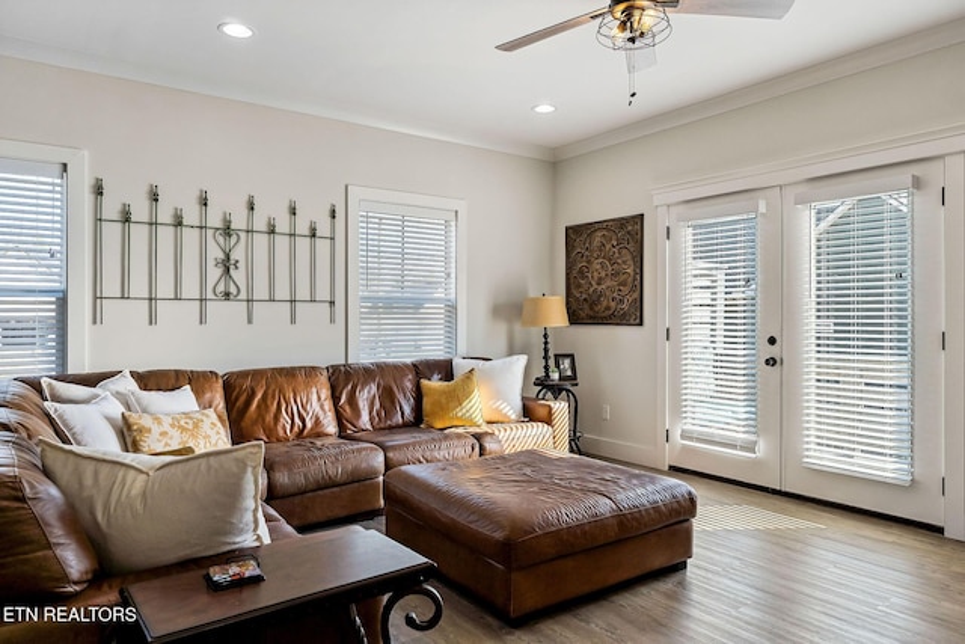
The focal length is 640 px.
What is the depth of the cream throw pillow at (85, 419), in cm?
277.1
